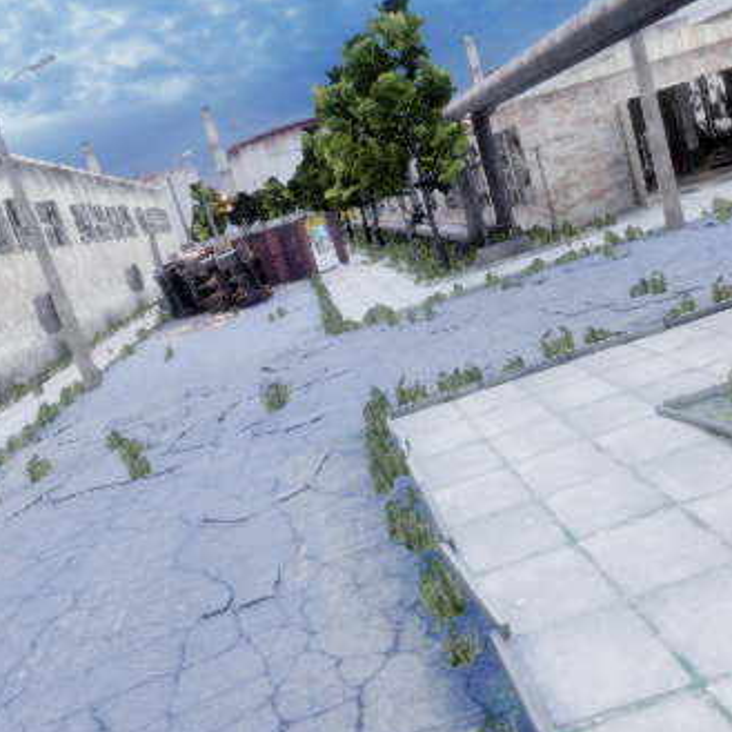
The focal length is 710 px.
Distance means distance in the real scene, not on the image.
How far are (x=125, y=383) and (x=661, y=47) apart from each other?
2195 cm

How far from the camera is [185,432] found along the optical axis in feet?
46.1

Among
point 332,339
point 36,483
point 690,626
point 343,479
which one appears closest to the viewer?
point 690,626

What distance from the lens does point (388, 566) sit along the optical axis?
704cm

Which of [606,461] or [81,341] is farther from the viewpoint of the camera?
[81,341]

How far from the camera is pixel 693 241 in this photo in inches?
690

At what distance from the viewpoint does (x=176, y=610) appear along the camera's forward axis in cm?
749

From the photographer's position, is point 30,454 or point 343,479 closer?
point 343,479

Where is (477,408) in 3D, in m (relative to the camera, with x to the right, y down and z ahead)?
(1.66, 0.60, 10.59)

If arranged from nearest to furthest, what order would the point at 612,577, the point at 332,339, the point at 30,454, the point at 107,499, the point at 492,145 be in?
1. the point at 612,577
2. the point at 107,499
3. the point at 30,454
4. the point at 332,339
5. the point at 492,145

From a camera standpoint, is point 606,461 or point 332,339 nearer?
point 606,461

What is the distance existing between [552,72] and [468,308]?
5905 millimetres

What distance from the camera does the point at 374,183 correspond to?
77.2 feet

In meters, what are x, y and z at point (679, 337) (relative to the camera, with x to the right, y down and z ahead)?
(4.85, -0.47, 10.91)

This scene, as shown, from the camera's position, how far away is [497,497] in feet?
25.3

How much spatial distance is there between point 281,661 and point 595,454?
4.04 meters

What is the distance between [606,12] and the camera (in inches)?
427

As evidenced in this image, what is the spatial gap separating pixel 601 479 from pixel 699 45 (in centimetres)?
2390

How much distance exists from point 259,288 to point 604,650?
97.7 ft

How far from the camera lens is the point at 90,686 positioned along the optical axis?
21.8 feet

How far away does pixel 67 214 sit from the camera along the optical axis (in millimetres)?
41164

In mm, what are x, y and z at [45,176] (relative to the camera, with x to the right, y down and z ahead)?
(-17731, -10561, 39271)

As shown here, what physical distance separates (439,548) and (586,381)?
14.9ft
